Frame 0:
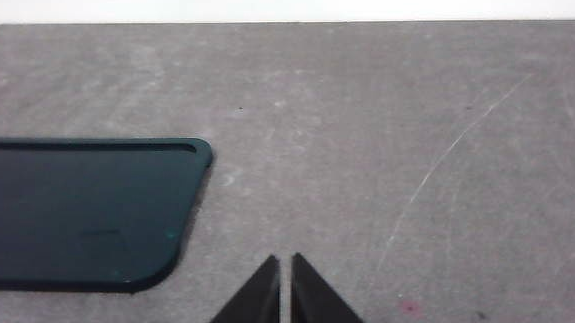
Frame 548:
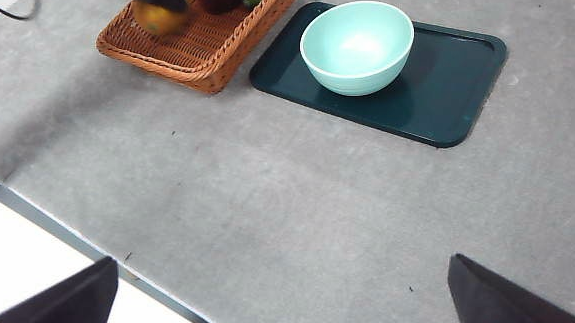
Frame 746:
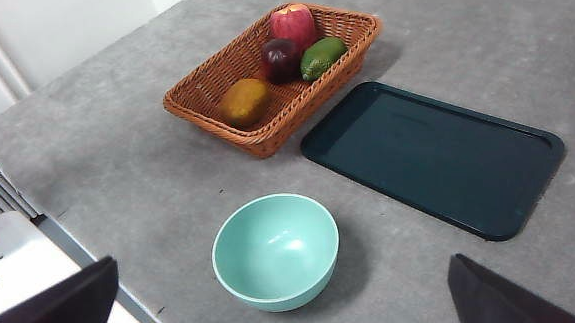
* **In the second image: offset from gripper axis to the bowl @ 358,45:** right: 8.8 cm, up: 0.8 cm
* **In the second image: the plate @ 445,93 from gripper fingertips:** 41.6 cm
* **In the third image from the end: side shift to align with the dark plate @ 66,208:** left: 15.6 cm
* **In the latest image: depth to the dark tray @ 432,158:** 52.0 cm
